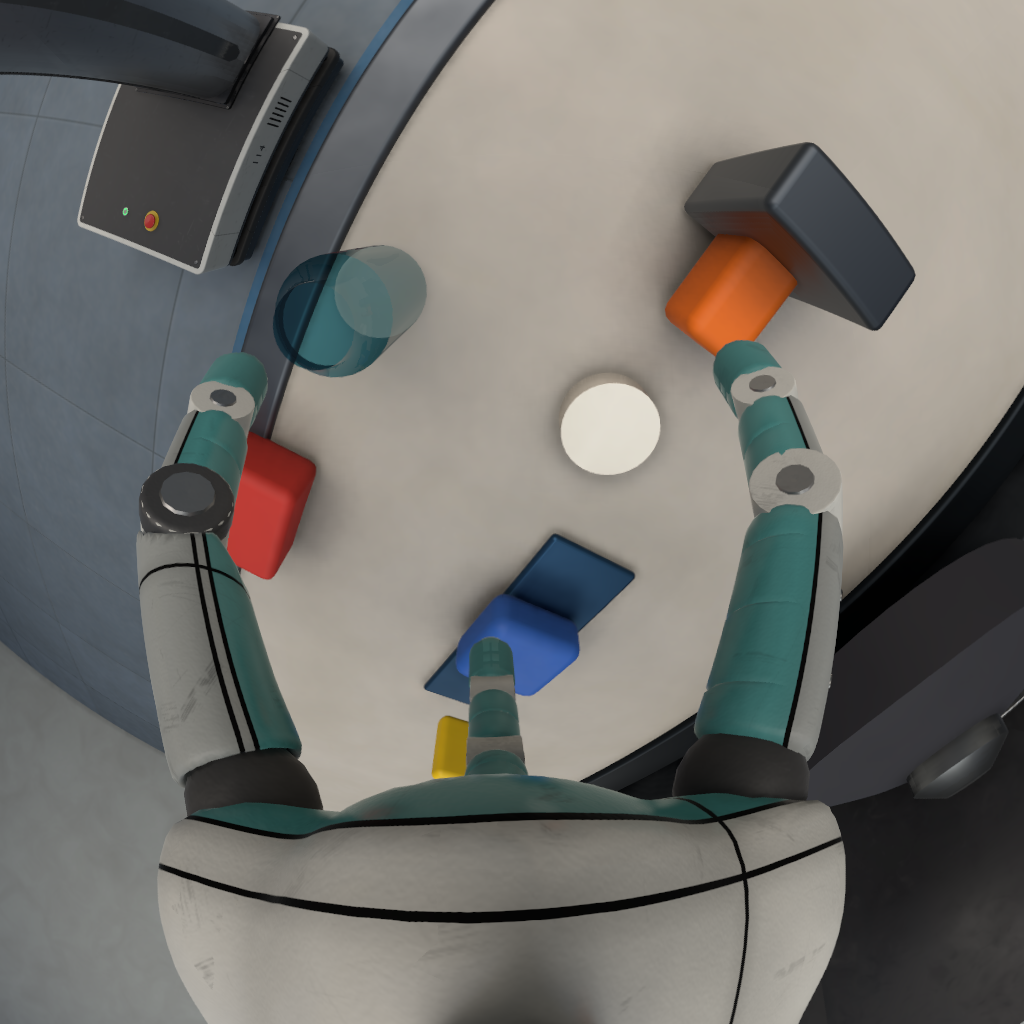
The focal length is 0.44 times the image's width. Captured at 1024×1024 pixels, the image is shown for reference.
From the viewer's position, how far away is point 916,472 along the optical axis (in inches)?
11.31

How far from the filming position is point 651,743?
523mm

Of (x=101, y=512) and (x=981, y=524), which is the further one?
(x=101, y=512)

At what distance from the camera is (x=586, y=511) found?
318 mm

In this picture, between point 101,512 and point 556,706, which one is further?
point 101,512

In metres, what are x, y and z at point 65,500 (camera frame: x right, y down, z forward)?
(-2.037, -0.052, 1.366)

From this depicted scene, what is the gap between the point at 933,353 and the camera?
227 mm

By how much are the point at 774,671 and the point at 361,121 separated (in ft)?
0.922

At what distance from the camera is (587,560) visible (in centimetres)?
33.3

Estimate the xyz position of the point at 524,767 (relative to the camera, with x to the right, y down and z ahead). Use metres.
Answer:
(0.004, 0.076, 0.122)

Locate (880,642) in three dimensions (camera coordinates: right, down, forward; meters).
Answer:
(0.287, 0.102, 0.263)

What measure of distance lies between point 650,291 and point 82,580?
2.849m

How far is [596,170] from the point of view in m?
0.191

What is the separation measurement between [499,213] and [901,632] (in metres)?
0.397

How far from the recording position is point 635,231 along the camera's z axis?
210 mm

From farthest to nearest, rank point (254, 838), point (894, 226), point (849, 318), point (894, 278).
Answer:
point (894, 226)
point (849, 318)
point (894, 278)
point (254, 838)

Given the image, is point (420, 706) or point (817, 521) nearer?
point (817, 521)

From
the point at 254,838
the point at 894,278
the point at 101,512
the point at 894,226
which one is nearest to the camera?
the point at 254,838

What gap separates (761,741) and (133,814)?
503.3 centimetres

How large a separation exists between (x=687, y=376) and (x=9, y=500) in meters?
3.040

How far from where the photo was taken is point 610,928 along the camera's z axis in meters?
0.019

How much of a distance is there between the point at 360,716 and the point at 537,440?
417 mm

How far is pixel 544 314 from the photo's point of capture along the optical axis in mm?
240
